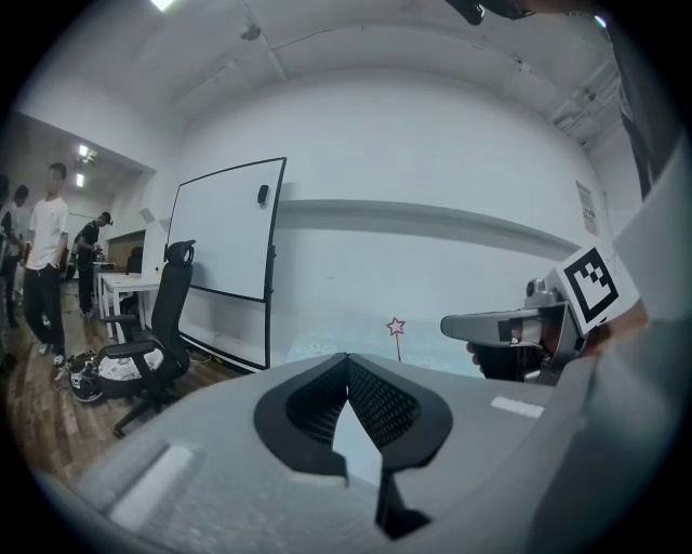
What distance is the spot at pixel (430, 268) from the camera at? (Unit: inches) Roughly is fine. ~41 inches
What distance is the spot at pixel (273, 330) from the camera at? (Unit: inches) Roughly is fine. ~47 inches
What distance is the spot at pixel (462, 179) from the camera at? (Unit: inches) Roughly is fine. ~34 inches
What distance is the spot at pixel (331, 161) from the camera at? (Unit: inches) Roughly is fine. ~39 inches
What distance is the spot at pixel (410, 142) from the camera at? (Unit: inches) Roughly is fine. ~36 inches
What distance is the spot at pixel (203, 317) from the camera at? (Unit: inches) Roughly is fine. ~51 inches
